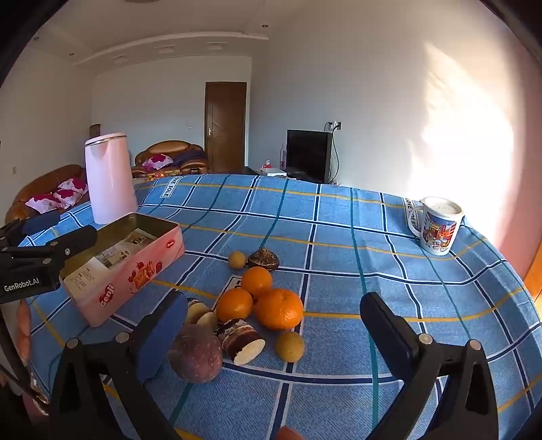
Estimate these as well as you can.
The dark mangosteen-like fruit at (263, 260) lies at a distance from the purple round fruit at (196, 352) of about 164 mm.
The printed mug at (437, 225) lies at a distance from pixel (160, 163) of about 3654 mm.
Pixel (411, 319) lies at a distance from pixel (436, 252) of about 215 mm.
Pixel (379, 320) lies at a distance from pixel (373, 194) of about 438 mm.
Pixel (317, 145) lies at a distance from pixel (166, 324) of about 1785 mm.
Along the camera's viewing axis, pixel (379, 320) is 79 mm out.
